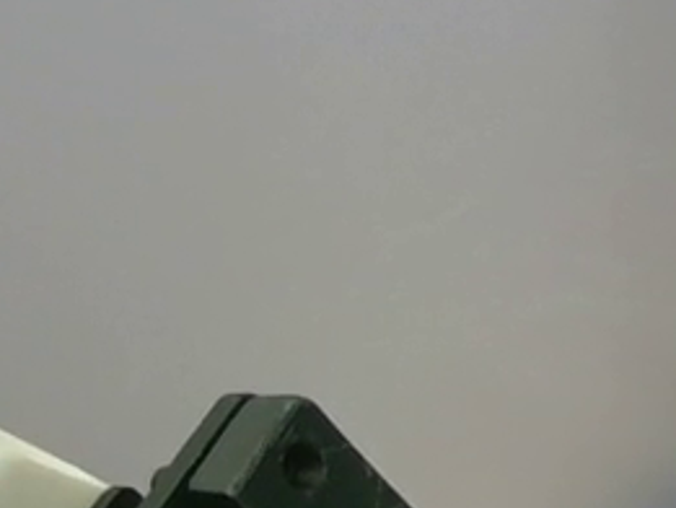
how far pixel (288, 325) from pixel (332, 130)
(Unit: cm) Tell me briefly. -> In the real scene, pixel (288, 325) and pixel (332, 130) are separated by 10.9 cm, point to point.
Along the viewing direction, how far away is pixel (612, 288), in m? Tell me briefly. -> The estimated depth of pixel (612, 288) from the camera is 0.679 m.
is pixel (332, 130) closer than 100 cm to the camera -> Yep
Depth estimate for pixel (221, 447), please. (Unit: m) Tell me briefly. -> Pixel (221, 447) is at a depth of 0.191 m.
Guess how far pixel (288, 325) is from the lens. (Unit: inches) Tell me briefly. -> Seen from the camera, pixel (288, 325) lies at a depth of 24.8 in.
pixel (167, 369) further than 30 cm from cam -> Yep
